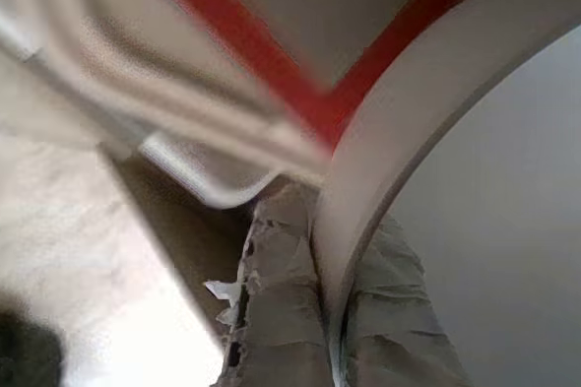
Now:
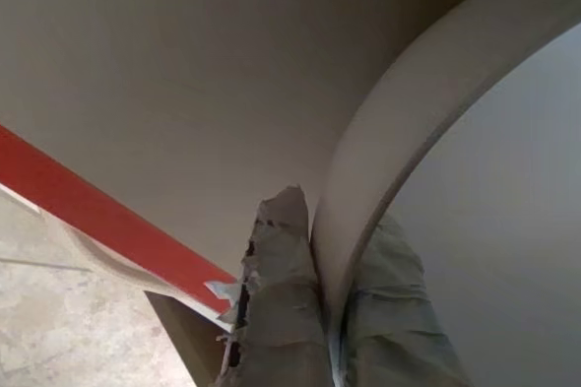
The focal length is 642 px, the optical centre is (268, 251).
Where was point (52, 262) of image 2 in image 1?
[4, 125]
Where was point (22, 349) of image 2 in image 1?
out of view
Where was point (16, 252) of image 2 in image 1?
out of view
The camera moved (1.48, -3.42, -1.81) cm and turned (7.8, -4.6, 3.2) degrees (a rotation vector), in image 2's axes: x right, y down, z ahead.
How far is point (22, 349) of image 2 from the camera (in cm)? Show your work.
Same point in image 1: out of view, so can't triangulate
Depth by eye ~ 68.7 cm
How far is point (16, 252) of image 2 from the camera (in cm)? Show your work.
Same point in image 1: out of view, so can't triangulate
Depth by eye ~ 64.3 cm
